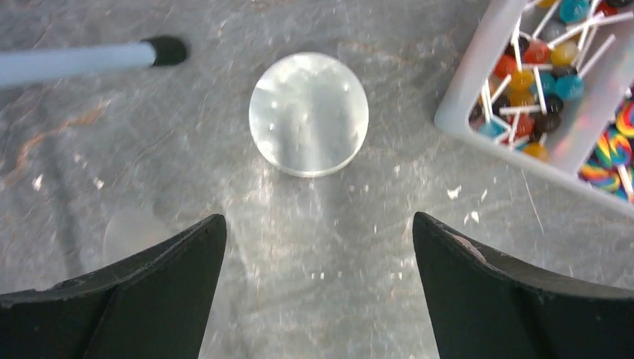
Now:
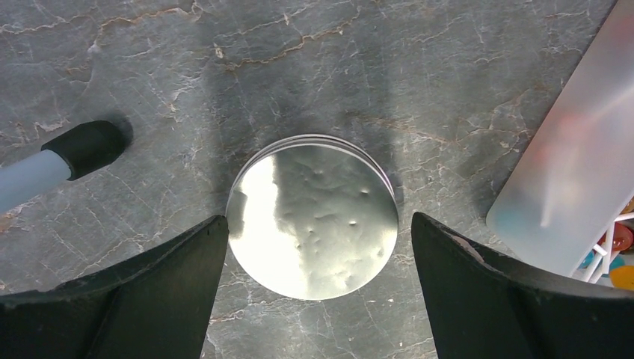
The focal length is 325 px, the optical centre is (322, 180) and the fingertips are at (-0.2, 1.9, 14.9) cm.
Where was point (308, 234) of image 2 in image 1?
[305, 120]
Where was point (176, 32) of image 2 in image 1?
out of view
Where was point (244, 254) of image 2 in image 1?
[260, 139]
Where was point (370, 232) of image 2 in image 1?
[348, 120]
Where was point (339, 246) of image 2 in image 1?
[327, 130]
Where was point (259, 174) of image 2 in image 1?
[273, 75]
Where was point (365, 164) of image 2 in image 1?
[347, 71]
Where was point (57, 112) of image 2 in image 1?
[145, 34]
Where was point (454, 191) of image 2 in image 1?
[409, 98]
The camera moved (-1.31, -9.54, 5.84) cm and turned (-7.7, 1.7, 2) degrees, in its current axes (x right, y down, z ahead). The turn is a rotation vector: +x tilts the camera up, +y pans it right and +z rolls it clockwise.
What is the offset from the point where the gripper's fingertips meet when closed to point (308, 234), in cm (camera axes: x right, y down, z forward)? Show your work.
Same point in image 1: (305, 120)
Lens distortion: small
With the camera's turn undone = (305, 120) rotated by (7.7, -1.7, -2) degrees = (292, 74)
Parallax in y = 74 − 234 = -160 px
Pixels from centre = 74 − 180 = -106 px
Depth = (focal length × move down − pixels from centre × move ahead) / parallax = (325 × (-9.54) − (-106) × 5.84) / (-160) = (-3100.5 − (-619.04)) / (-160) = -2481.46 / (-160) = 15.5 cm
Right of the camera = (x − centre x) × depth / focal length = (308 − 322) × 15.5 / 325 = -0.7 cm
Down from the camera = (y − centre y) × depth / focal length = (234 − 180) × 15.5 / 325 = 2.6 cm
Offset = (right, down, depth) − fingertips = (-0.7, 2.6, 15.5) − (-0.2, 1.9, 14.9) = (-0.5, 0.7, 0.6) cm
Is that point where the fingertips would close? yes
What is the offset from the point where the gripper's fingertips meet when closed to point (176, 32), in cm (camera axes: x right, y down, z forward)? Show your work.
Same point in image 1: out of view, so can't triangulate
Estimated depth ≈ 13.7 cm
Right of the camera = (x − centre x) × depth / focal length = (176 − 322) × 13.7 / 325 = -6.2 cm
Down from the camera = (y − centre y) × depth / focal length = (32 − 180) × 13.7 / 325 = -6.2 cm
Offset = (right, down, depth) − fingertips = (-6.2, -6.2, 13.7) − (-0.2, 1.9, 14.9) = (-6.0, -8.1, -1.2) cm
Is that point where the fingertips would close? no
